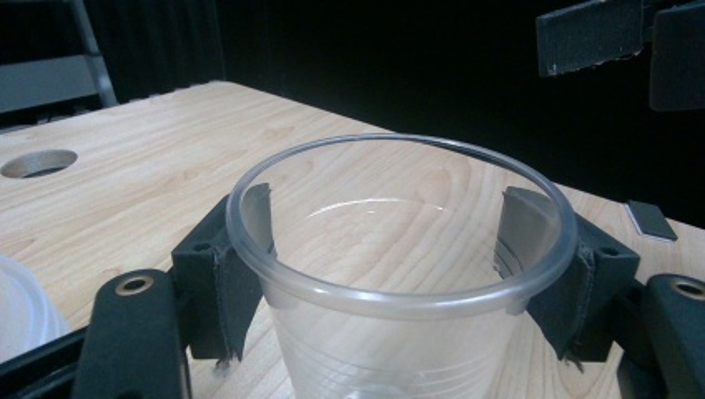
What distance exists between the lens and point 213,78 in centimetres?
229.7

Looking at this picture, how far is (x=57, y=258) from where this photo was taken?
20.6 cm

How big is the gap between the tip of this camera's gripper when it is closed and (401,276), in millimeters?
103

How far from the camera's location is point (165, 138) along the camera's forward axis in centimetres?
34.2

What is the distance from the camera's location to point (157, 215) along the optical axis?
0.24 m

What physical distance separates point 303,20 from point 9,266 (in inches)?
43.67

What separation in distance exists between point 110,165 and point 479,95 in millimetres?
609

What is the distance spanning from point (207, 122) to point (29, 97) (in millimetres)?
1417

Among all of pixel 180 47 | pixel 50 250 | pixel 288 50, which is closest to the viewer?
pixel 50 250

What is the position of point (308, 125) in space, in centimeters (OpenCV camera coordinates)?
(-4.7, -7.9, 38.5)

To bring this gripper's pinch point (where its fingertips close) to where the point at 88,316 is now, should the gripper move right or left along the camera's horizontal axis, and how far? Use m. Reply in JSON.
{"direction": "left", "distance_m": 0.138}

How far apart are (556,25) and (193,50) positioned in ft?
7.77

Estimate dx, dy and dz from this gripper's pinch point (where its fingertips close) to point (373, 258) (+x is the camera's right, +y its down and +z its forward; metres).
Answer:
(0.003, 0.028, 0.106)

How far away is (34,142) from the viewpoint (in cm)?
32.4

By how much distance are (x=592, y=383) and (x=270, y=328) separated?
0.490ft

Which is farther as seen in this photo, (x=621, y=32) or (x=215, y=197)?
(x=215, y=197)

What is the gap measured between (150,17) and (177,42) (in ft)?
0.59

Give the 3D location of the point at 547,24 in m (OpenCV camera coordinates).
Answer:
(0.076, -0.069, 0.139)

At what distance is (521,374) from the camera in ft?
0.53

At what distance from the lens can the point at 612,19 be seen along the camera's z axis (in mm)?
137

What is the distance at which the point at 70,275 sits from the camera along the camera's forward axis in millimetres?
196

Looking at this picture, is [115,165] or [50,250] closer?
[50,250]

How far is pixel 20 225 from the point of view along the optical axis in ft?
0.75

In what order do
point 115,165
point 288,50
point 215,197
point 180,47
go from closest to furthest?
point 215,197 → point 115,165 → point 288,50 → point 180,47

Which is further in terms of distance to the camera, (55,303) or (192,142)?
(192,142)

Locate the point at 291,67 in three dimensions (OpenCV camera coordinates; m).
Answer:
(-0.213, -0.464, 1.261)

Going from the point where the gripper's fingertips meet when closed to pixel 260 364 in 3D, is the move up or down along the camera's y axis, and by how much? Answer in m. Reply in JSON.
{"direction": "down", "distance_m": 0.066}
